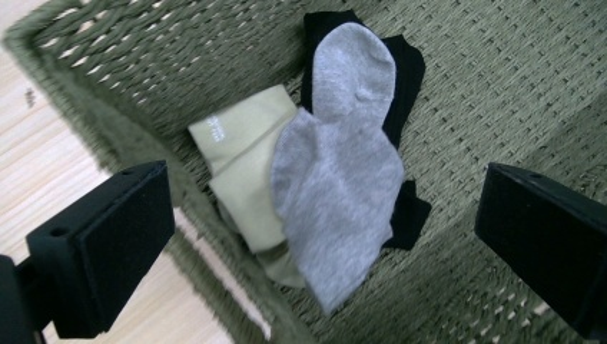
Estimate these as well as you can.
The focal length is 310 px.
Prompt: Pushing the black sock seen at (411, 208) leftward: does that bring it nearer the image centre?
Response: yes

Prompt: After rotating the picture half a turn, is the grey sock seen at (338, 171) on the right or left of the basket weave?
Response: left

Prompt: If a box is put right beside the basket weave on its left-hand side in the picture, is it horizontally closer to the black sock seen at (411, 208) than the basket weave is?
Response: no

